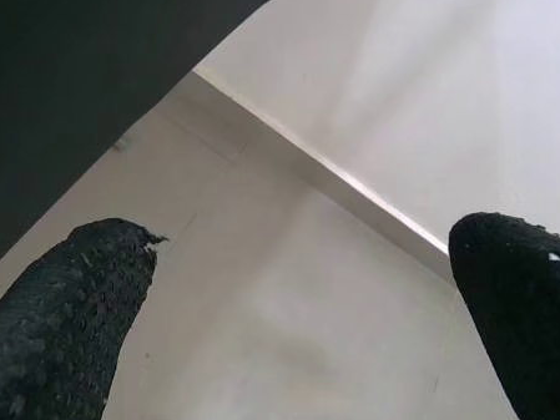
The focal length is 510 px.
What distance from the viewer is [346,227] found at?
996 millimetres

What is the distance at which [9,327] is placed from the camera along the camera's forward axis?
62mm

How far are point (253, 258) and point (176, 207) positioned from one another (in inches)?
6.20

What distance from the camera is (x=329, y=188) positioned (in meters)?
1.033

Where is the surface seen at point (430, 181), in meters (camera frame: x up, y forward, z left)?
(0.053, 0.946, -0.279)

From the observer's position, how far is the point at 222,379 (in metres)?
0.790

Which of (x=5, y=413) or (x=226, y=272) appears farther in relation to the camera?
(x=226, y=272)

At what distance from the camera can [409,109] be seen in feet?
2.821

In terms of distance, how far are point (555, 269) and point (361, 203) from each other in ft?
3.166

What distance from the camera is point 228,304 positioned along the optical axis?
32.49 inches

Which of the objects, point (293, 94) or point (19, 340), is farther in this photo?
point (293, 94)

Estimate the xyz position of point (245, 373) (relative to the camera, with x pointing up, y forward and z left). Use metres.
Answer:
(-0.257, 0.805, 0.055)

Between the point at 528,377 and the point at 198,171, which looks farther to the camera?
the point at 198,171

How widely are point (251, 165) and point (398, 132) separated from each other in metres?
0.271

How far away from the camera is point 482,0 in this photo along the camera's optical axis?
2.266ft

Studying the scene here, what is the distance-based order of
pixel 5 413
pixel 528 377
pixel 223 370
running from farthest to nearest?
pixel 223 370, pixel 528 377, pixel 5 413

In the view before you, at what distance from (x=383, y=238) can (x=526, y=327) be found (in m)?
0.980

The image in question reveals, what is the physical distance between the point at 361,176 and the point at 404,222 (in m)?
0.127

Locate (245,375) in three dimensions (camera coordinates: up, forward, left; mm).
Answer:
(-261, 804, 55)

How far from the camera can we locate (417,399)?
917 millimetres

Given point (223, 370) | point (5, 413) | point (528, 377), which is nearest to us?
point (5, 413)

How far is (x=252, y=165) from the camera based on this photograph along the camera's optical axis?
3.087 feet

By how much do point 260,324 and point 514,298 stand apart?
78.2cm
